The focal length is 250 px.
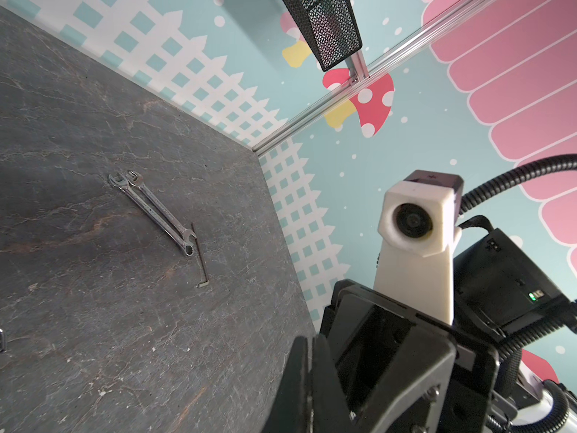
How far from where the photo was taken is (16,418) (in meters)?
0.234

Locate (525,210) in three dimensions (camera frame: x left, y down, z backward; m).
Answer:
(-0.567, -0.013, -0.544)

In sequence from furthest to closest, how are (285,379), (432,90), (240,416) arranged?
1. (432,90)
2. (240,416)
3. (285,379)

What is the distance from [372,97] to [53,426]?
0.877m

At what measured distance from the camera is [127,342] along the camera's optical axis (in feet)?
1.058

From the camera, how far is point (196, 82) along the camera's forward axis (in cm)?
61.3

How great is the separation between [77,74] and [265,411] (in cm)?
61.5

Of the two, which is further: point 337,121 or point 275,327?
point 337,121

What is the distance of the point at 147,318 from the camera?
0.353 metres

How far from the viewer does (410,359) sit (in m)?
0.111

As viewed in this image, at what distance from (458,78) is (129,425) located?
3.056 ft

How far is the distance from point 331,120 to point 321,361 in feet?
2.703

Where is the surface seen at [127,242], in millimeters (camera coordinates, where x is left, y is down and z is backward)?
(229, 34, -373)

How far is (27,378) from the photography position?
0.812 ft

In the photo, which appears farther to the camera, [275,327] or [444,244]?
[275,327]

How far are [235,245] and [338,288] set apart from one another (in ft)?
1.384

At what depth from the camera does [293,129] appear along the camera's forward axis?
0.863 metres

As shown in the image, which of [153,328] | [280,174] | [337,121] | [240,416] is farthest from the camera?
[280,174]

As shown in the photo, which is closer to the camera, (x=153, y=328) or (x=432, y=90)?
(x=153, y=328)

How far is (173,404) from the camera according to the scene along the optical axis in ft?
1.104

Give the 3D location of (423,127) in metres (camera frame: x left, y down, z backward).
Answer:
(-0.388, -0.238, -0.672)

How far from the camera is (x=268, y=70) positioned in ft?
2.126

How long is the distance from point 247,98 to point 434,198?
0.694m
